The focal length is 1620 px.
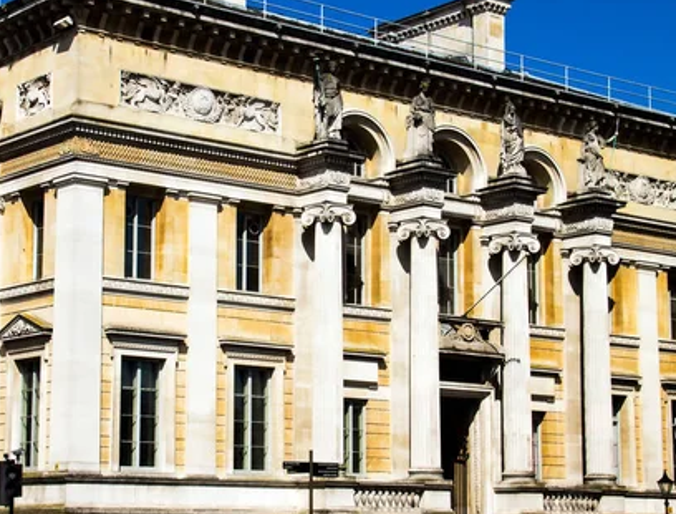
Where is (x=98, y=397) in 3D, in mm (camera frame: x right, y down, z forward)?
(-5821, 3404, 39208)

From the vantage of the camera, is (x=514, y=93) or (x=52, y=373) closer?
(x=52, y=373)

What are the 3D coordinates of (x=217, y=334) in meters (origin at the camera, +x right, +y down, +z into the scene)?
(-3.11, 1.99, 41.76)

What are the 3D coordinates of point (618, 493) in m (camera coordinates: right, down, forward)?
(8.59, 7.22, 49.50)

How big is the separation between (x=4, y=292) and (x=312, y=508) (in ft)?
31.8

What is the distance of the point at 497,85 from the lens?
4900 centimetres

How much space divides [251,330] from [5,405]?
6617mm

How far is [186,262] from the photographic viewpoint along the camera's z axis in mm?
41519

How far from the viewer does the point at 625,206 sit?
5223 centimetres

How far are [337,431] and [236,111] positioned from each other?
29.2ft

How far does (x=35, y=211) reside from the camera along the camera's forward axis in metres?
41.8

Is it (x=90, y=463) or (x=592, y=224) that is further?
(x=592, y=224)

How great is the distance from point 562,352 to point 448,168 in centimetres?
686

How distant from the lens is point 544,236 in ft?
166

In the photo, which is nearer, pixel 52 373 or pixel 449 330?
pixel 52 373

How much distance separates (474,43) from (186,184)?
46.5 feet

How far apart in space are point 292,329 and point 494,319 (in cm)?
730

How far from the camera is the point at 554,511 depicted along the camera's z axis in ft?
155

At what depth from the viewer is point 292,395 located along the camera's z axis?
141 feet

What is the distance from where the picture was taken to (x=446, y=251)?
48267 millimetres

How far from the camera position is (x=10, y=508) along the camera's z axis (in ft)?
122
